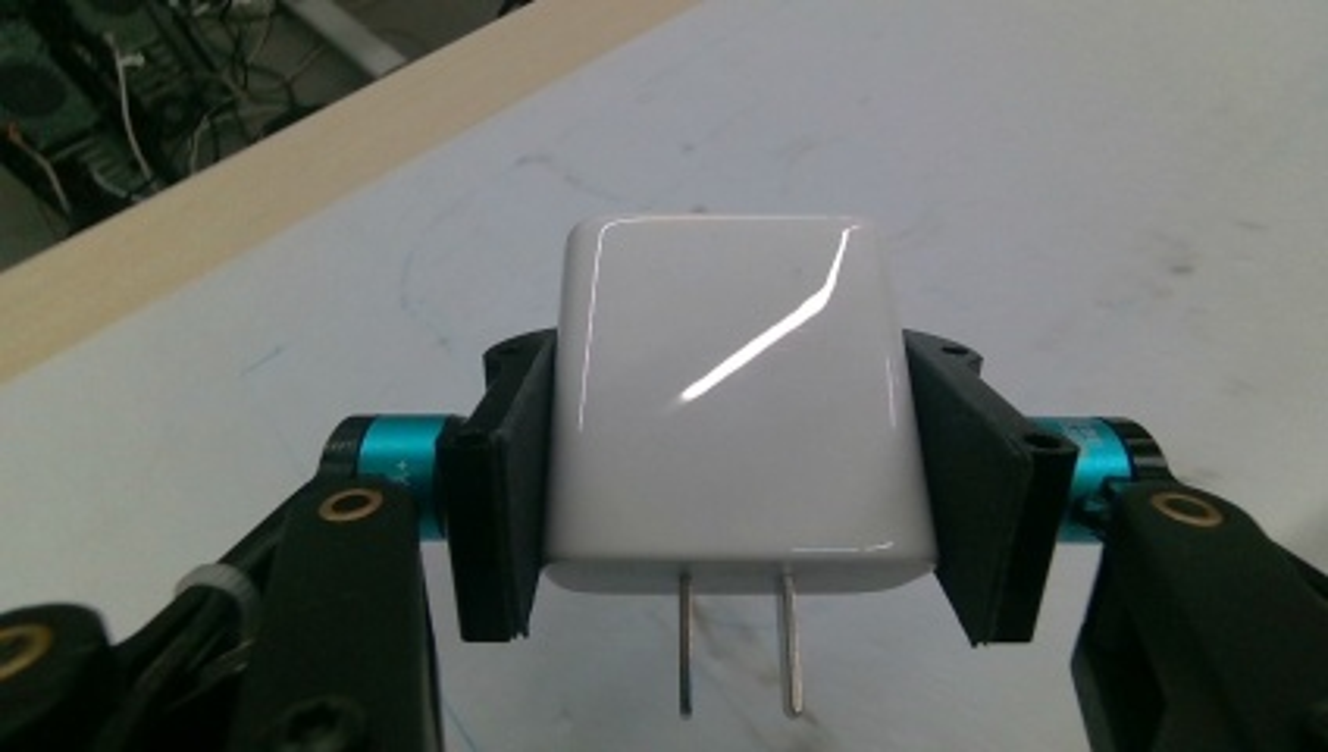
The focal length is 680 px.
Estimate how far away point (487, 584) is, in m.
0.078
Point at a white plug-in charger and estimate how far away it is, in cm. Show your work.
Location: (740, 487)
Edges: (552, 465), (919, 465)
Size in pixels = 919 - 552 = 367 px
Real size: about 4.8 cm
Distance = focal length * real size / size in pixels = 680 * 4.8 / 367 = 8.9 cm
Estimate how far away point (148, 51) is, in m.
1.111
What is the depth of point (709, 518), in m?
0.086
